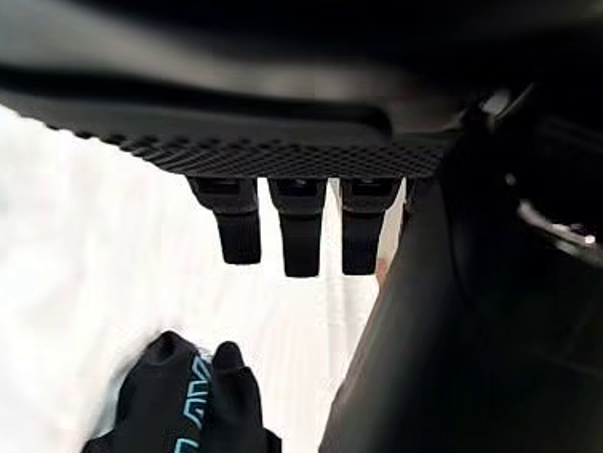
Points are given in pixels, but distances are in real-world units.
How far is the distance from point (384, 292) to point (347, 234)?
11.1 cm

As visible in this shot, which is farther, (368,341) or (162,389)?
(162,389)

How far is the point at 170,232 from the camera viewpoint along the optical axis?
0.47 metres

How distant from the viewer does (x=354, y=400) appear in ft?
0.20

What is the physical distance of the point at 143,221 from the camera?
1.393ft

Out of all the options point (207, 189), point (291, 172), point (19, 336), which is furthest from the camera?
point (19, 336)

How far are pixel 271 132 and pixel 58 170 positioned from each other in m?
0.30

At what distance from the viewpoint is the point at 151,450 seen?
311 mm

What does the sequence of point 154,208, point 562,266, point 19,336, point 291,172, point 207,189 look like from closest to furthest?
1. point 562,266
2. point 291,172
3. point 207,189
4. point 19,336
5. point 154,208

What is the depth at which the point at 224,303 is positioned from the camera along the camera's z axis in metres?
0.53

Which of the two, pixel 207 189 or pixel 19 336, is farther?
pixel 19 336

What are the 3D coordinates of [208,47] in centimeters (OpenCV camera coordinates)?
(-0.9, -1.8, 5.3)

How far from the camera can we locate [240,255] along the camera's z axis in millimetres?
185

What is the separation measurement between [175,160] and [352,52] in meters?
0.05

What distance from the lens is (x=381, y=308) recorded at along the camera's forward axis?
62mm

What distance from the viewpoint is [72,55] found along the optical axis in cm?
5.7

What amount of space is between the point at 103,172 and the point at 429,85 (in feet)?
1.19

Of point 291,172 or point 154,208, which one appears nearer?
point 291,172

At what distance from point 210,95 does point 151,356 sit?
1.069ft

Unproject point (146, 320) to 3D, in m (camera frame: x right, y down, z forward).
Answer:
(-0.123, 0.076, 0.394)

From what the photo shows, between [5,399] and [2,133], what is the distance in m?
0.15

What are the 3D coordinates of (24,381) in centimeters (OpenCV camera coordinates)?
(-15.0, 8.5, 27.1)

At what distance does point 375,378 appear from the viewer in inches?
2.33
